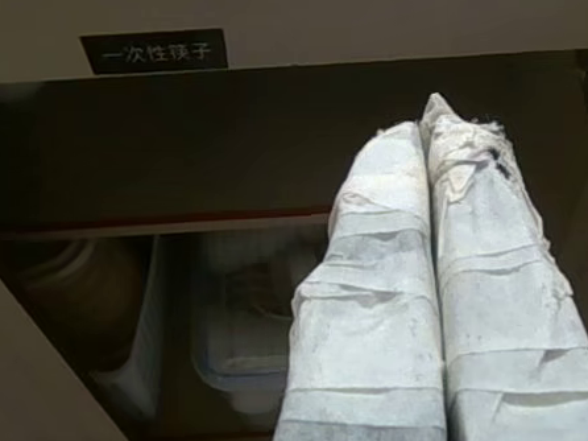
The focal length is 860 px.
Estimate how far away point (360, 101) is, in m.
0.832
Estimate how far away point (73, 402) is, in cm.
78.0
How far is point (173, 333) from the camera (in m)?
1.021
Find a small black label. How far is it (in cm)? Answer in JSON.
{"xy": [157, 53], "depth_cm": 42.2}
